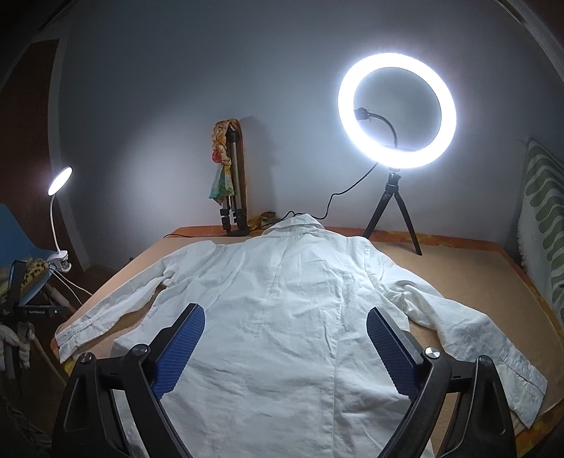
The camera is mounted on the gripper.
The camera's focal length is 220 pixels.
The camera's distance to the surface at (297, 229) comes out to 540 millimetres.
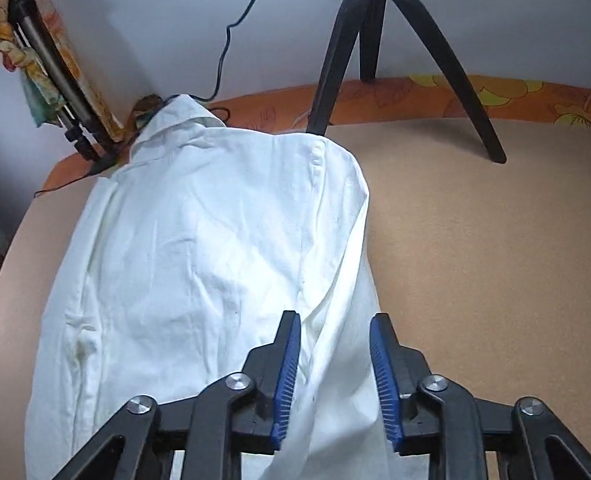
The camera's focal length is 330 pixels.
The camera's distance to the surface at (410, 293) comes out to 215 millimetres.
